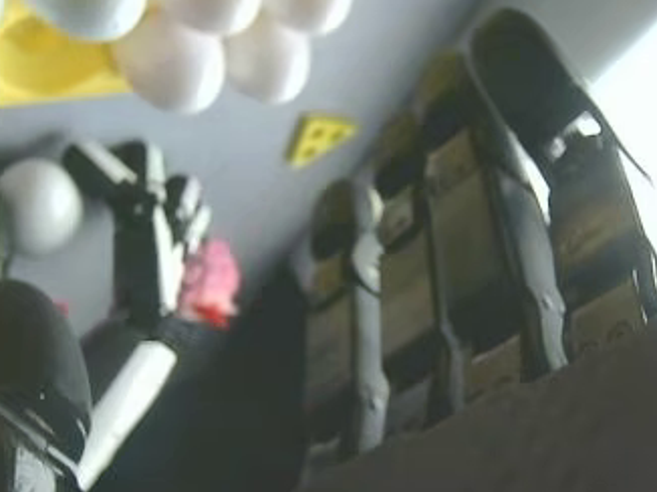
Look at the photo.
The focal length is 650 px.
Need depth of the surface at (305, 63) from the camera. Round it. Looks like 11 in.
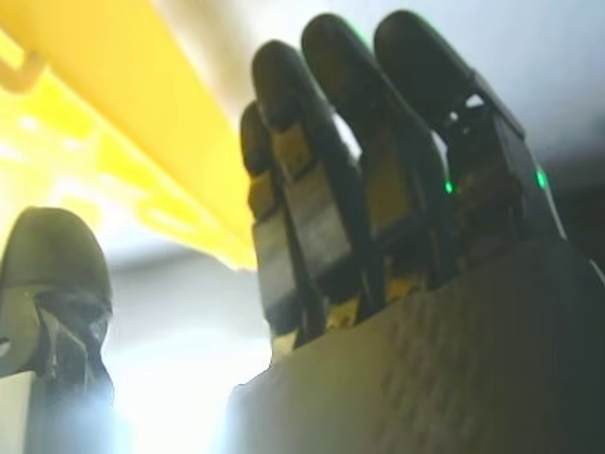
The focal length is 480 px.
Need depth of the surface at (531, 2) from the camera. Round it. Looks like 7 in.
